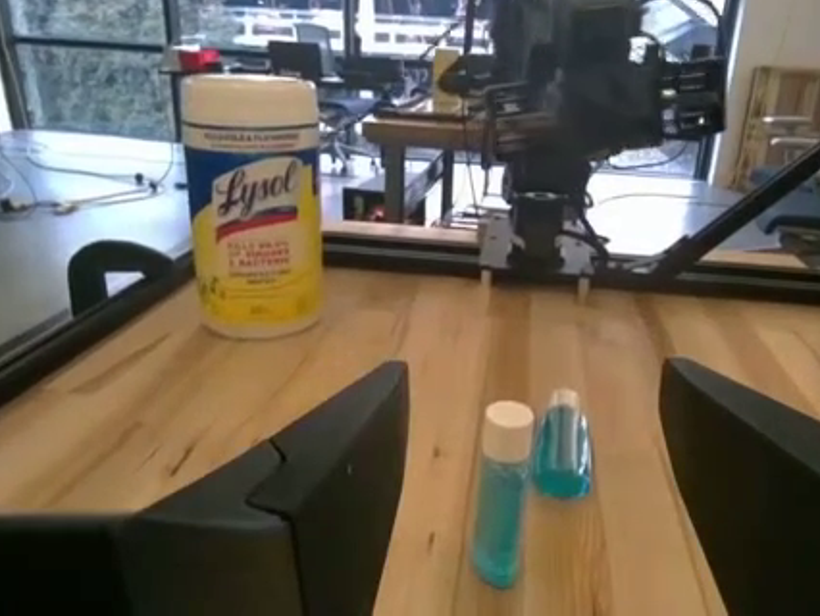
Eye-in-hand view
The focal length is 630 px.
- L/R of the tiny bottle at (564, 443) w.r.t. gripper: Right
- tool tip to the tiny bottle at (564, 443) along axis: 9.1 inches
